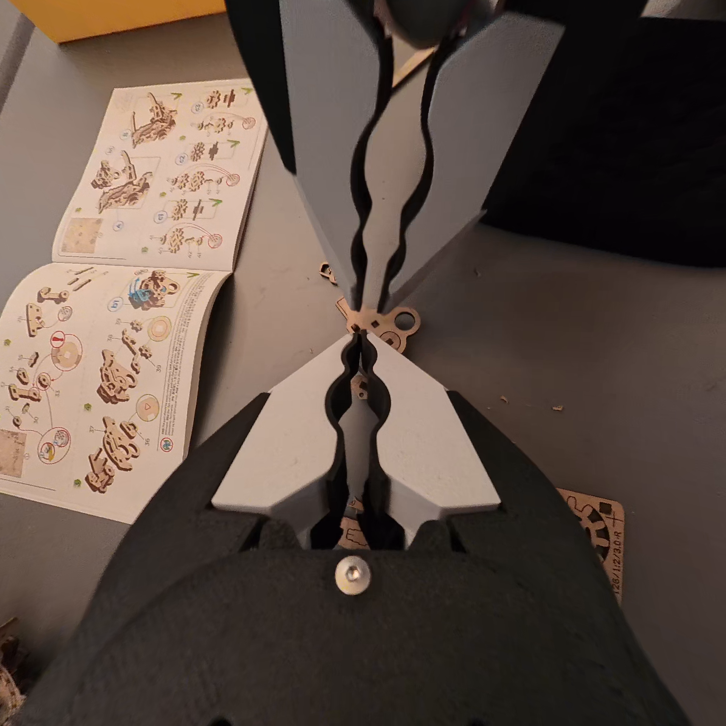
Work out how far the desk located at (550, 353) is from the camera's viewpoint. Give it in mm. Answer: roughly 151 mm
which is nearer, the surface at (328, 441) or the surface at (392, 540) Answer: the surface at (328, 441)
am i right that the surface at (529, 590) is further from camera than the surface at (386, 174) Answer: nope
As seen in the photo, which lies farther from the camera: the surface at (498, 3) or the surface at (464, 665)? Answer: the surface at (498, 3)
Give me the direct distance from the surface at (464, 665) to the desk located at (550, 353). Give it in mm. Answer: roughly 143 mm
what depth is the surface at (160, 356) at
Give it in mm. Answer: roughly 170 mm
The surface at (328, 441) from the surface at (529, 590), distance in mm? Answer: roughly 50 mm
